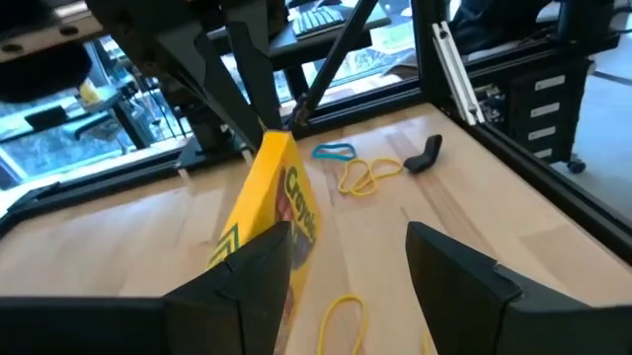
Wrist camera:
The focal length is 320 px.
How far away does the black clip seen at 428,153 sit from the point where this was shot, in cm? approximately 36.5 cm
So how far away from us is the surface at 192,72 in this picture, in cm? approximately 11.7 cm
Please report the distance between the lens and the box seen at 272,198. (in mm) approximately 105 mm
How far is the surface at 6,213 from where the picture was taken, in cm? approximately 53.5 cm
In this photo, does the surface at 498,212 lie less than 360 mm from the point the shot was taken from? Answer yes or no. yes
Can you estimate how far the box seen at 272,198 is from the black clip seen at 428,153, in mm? approximately 298 mm
